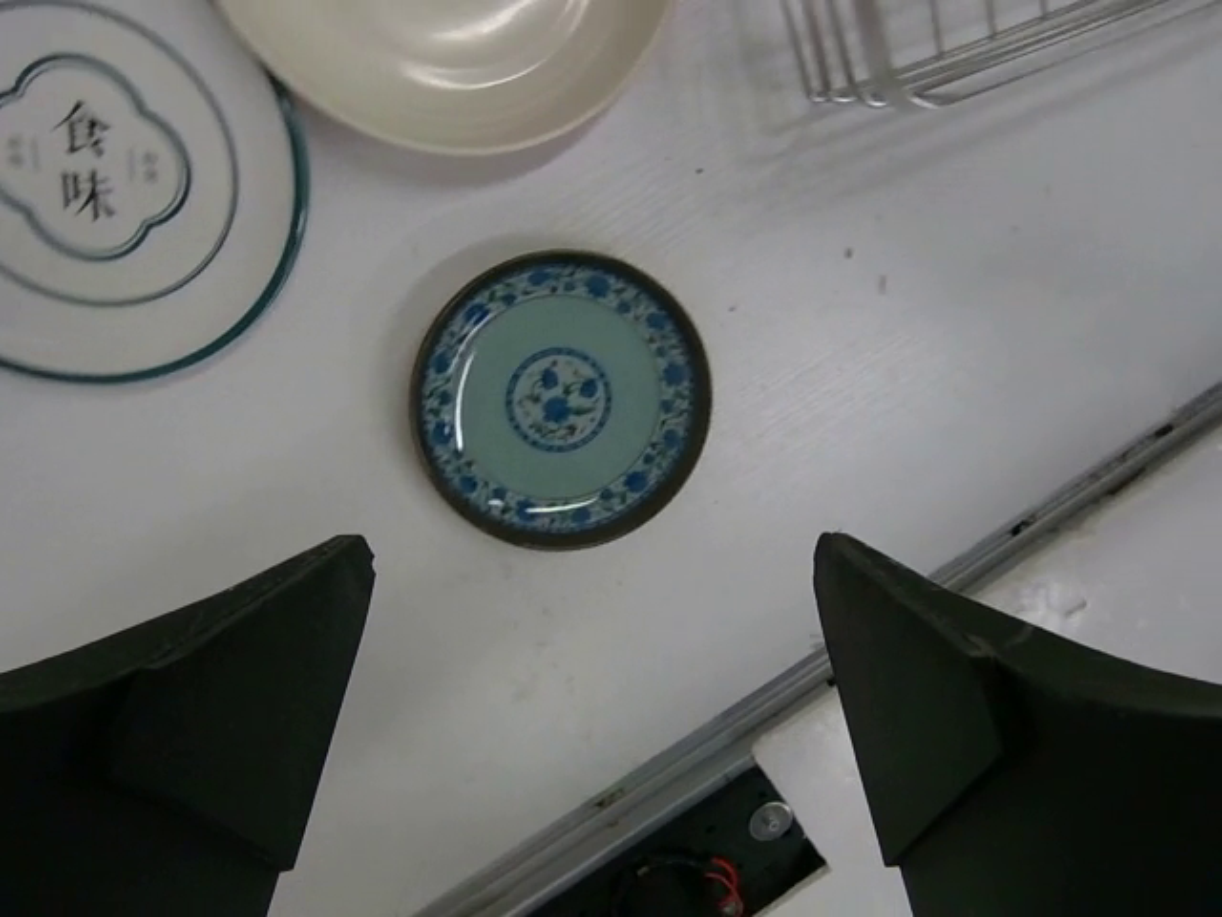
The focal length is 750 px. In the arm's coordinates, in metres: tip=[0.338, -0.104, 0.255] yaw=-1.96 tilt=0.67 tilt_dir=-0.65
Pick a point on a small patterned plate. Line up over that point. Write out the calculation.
Small patterned plate: at (562, 390)
Going straight down, the gripper lands at: (511, 389)
Gap right in the image ≈ 0.025 m
Gap up in the image ≈ -0.001 m
Image right, in the arm's axes = (cos(yaw), sin(yaw)) = (cos(-1.96), sin(-1.96)) = (-0.379, -0.925)
Image up, in the arm's axes = (-sin(yaw), cos(yaw)) = (0.925, -0.379)
Move = gap right × image right + gap up × image up = 0.025 × (-0.379, -0.925) + (-0.001) × (0.925, -0.379) = (-0.010, -0.023) m
New position = tip + move = (0.338, -0.104) + (-0.010, -0.023) = (0.328, -0.127) m
Distance to move = √((-0.010)² + (-0.023)²) = 0.025 m
Already lined up (within 0.02 m)? 0.025 ≥ 0.02, so no
